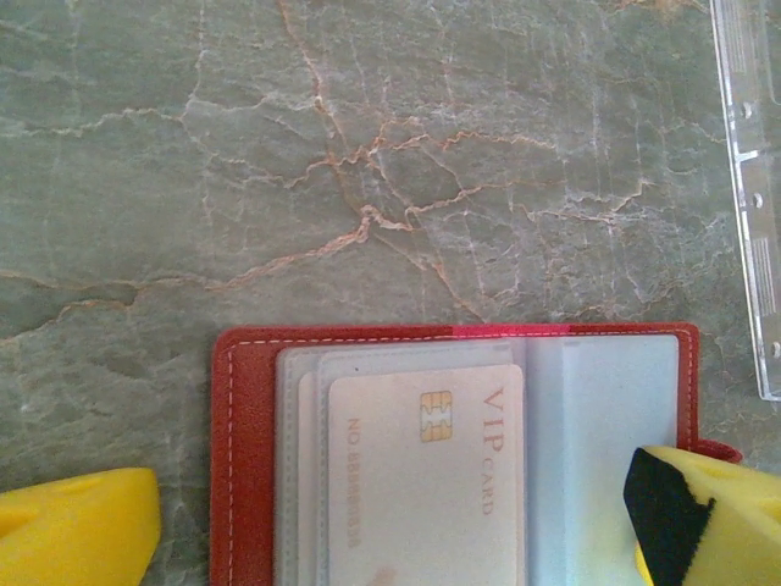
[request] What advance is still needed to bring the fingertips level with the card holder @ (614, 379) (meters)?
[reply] 0.047 meters
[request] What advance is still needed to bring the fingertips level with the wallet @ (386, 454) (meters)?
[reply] 0.011 meters
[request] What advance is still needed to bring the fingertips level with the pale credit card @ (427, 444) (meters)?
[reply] 0.016 meters
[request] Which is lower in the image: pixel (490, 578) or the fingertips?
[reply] pixel (490, 578)
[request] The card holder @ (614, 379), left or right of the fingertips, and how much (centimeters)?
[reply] right by 6.5 centimeters
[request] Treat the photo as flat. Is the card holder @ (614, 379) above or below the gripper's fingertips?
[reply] above
